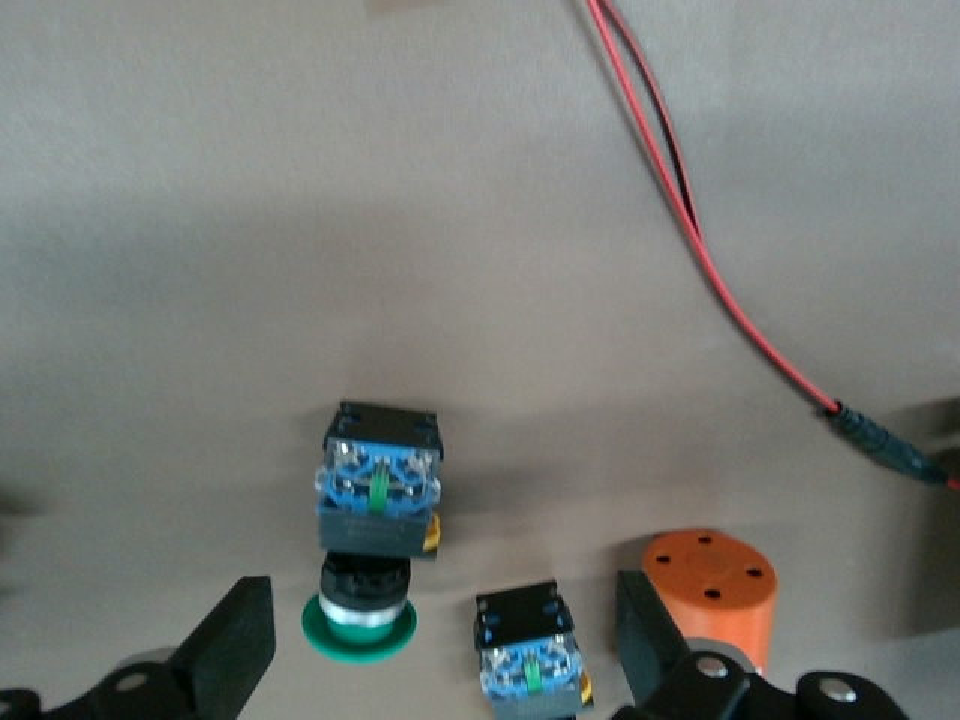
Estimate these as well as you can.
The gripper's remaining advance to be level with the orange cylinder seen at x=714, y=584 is 3.1 cm.
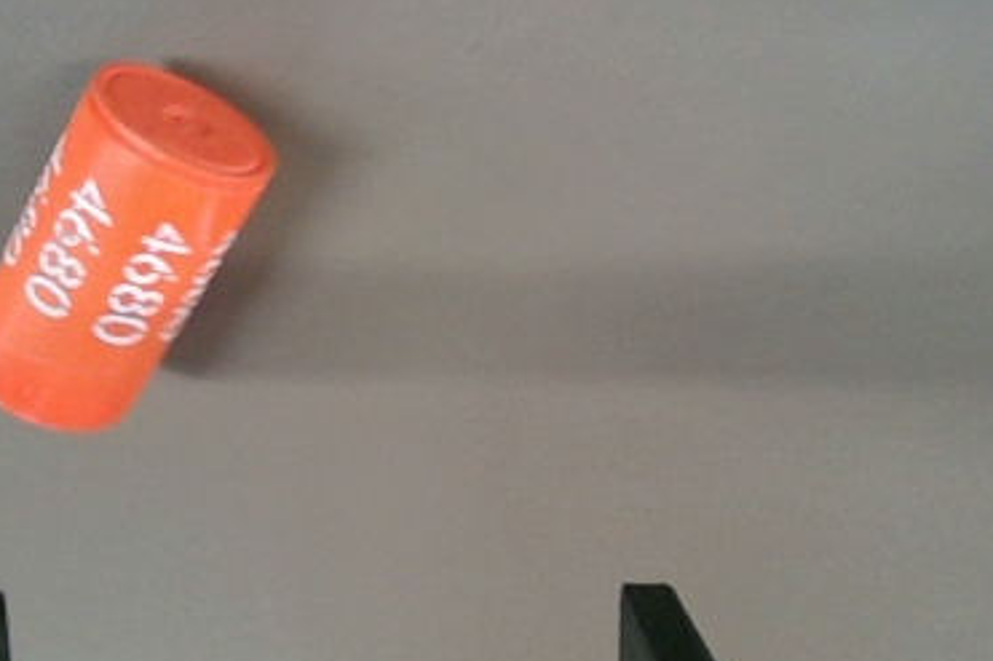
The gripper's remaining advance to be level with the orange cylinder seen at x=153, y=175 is 6.1 cm.
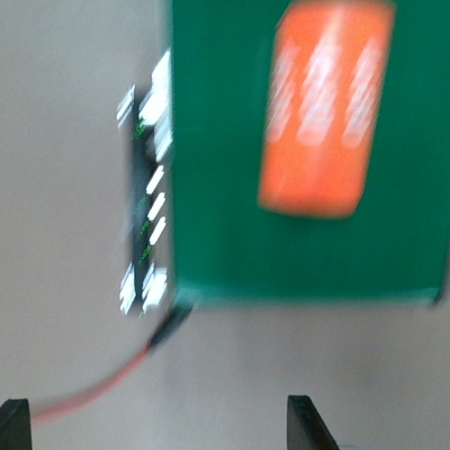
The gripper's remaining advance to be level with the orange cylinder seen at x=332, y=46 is 3.7 cm.
